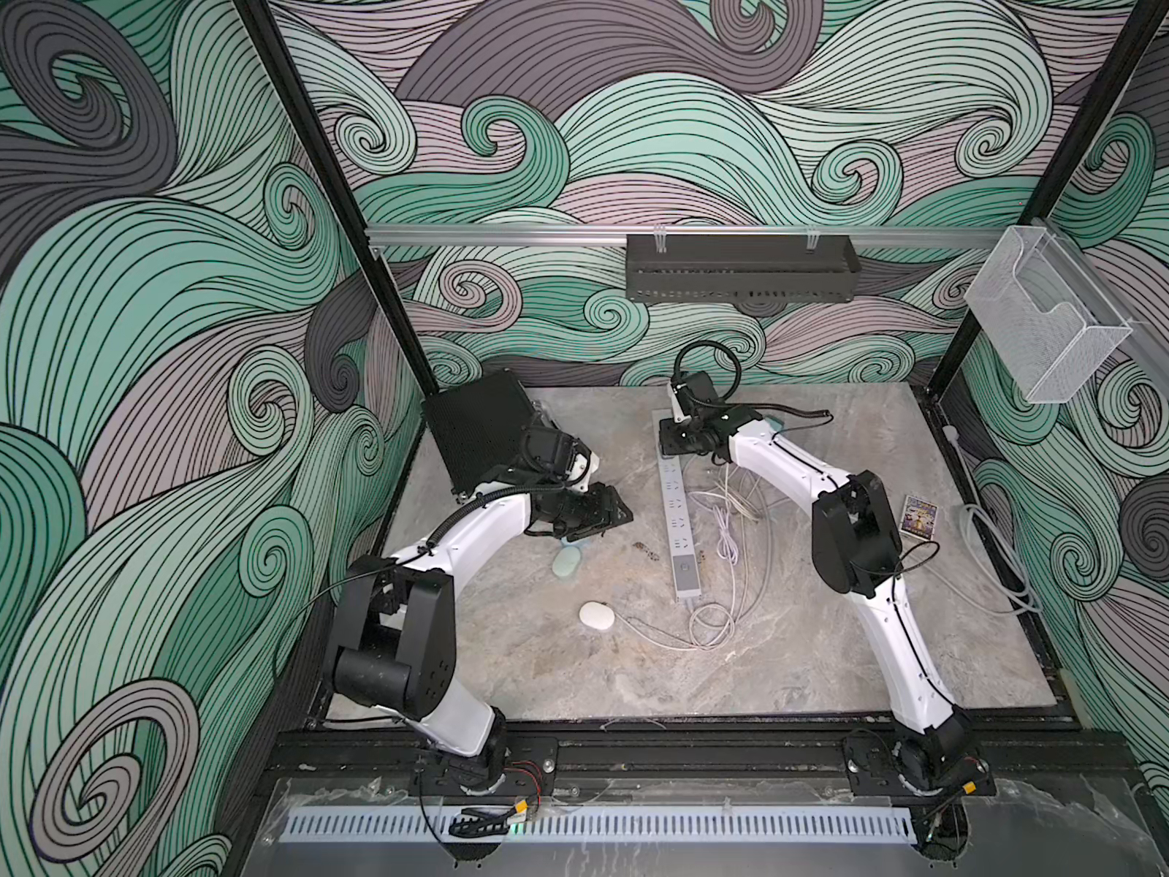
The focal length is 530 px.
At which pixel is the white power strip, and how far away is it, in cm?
(685, 557), 93.4 cm
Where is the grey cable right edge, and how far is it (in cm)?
(997, 572), 96.2 cm
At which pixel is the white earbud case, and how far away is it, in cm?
(597, 614), 87.6 cm
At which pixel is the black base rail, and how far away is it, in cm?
(958, 765), 68.5 cm
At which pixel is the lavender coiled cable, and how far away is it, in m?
(727, 547), 0.952 m
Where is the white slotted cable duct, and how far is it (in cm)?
(302, 827), 70.7 cm
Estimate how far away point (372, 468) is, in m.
1.04
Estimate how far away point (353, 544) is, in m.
0.97
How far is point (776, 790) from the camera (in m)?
0.74
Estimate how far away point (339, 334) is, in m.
0.93
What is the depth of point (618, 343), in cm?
118.1
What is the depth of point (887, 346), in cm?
119.9
